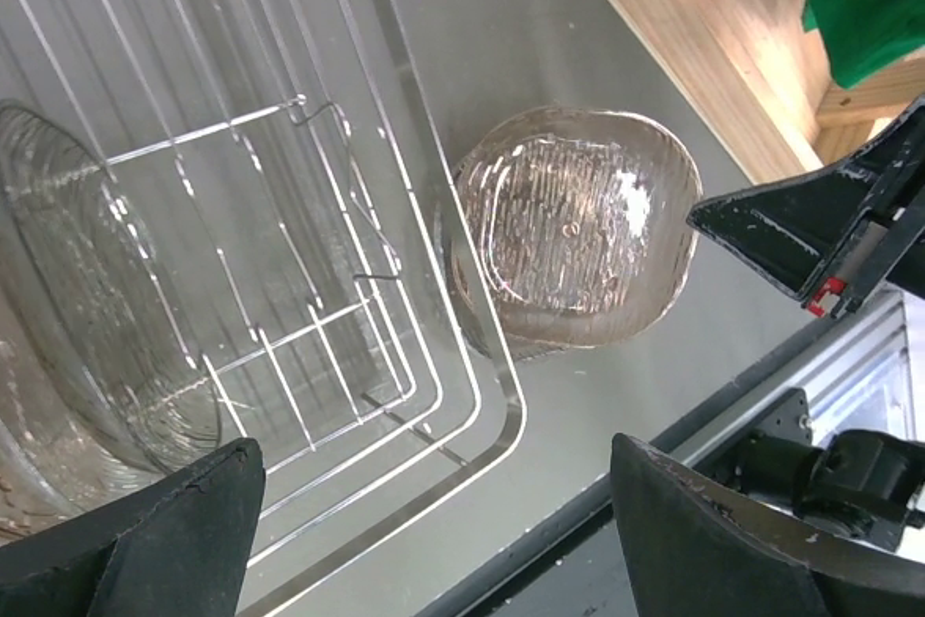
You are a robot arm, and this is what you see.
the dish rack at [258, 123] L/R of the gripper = left
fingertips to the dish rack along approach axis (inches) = 9.1
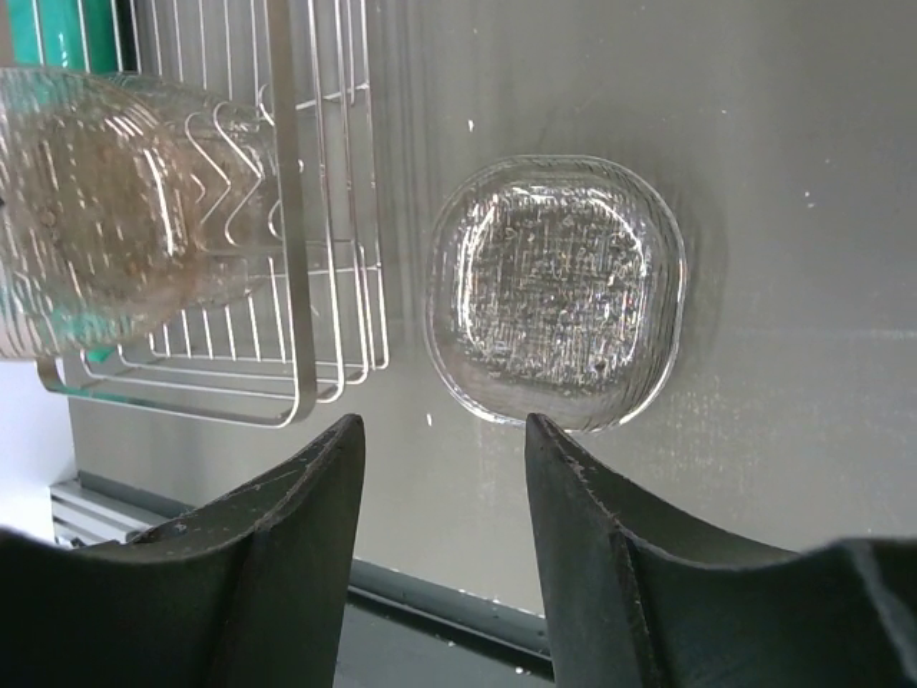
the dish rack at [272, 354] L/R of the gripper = left
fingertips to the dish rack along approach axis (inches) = 8.2
